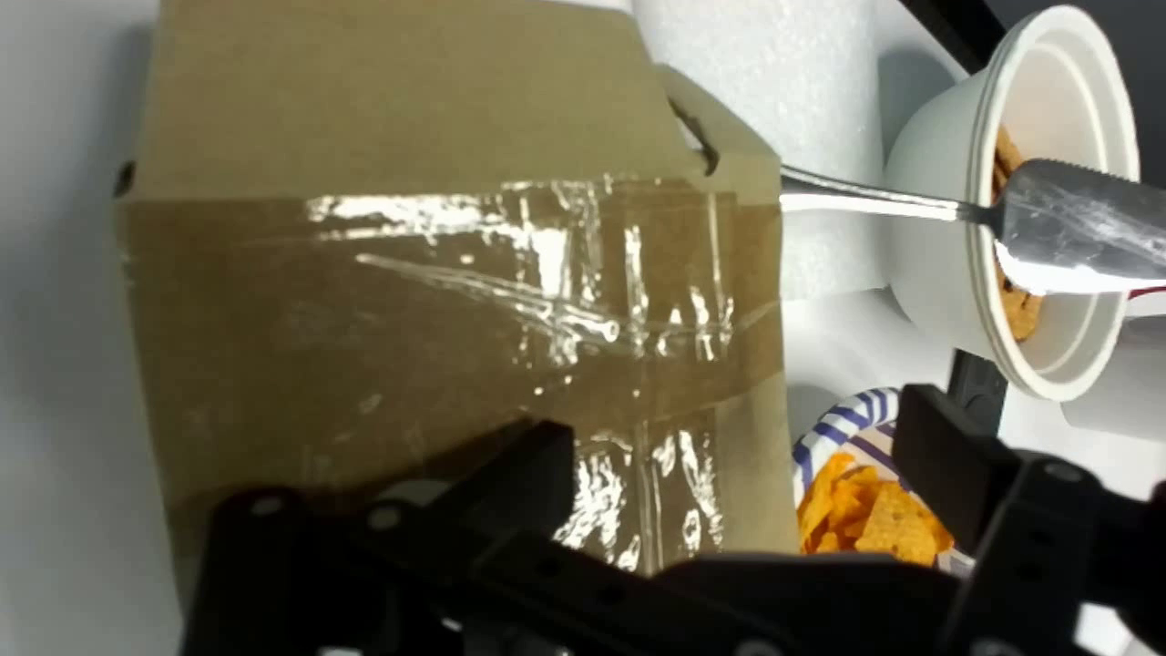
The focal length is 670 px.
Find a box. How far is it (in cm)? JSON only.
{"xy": [410, 301], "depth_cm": 11.7}
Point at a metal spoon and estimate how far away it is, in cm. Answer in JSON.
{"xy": [1075, 223], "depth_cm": 16.7}
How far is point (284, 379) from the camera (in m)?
0.11
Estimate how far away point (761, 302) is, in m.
0.16
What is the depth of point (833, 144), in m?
0.24
